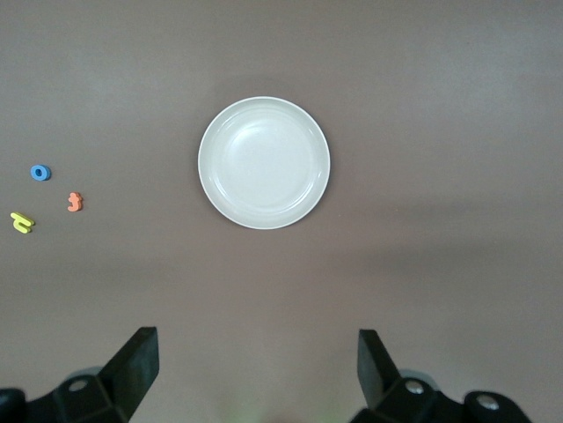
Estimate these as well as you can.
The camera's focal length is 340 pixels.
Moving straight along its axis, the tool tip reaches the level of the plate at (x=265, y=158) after 379 mm.
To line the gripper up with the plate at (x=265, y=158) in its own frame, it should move 14 mm to the left and 101 mm up.
